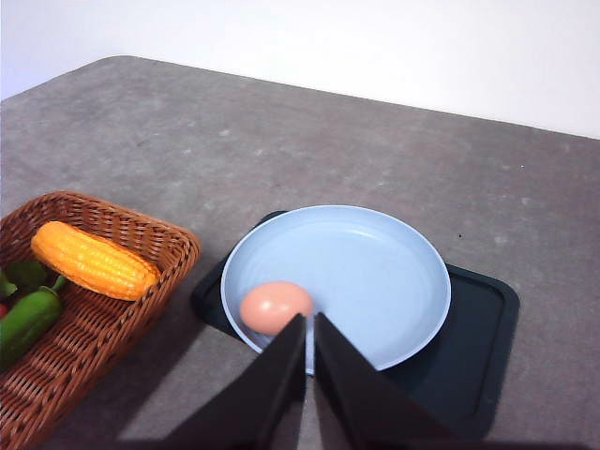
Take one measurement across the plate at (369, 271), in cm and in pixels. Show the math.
Physical size ≈ 19.8 cm
Edge pixels: (225, 266), (449, 300)
Apparent size = √((449 − 225)² + (300 − 266)²) = 227 px
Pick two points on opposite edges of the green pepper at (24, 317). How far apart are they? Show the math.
Physical size ≈ 3.0 cm
Edge pixels: (13, 307), (41, 333)
Apparent size = √((41 − 13)² + (333 − 307)²) = 38 px
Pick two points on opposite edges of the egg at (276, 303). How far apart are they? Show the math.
Physical size ≈ 5.5 cm
Edge pixels: (243, 322), (303, 289)
Apparent size = √((303 − 243)² + (322 − 289)²) = 68 px
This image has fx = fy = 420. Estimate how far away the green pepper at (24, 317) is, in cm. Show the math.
Distance from the camera = focal length × physical size ÷ apparent size = 420 × 3.0 ÷ 38 = 33.2 cm
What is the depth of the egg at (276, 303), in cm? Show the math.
Distance from the camera = focal length × physical size ÷ apparent size = 420 × 5.5 ÷ 68 = 34.0 cm
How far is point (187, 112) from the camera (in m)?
0.709
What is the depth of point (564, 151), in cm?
58.7
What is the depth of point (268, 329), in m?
0.333
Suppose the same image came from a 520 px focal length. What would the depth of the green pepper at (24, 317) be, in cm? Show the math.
Distance from the camera = focal length × physical size ÷ apparent size = 520 × 3.0 ÷ 38 = 41.1 cm
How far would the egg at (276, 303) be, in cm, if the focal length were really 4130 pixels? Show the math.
Distance from the camera = focal length × physical size ÷ apparent size = 4130 × 5.5 ÷ 68 = 334.0 cm
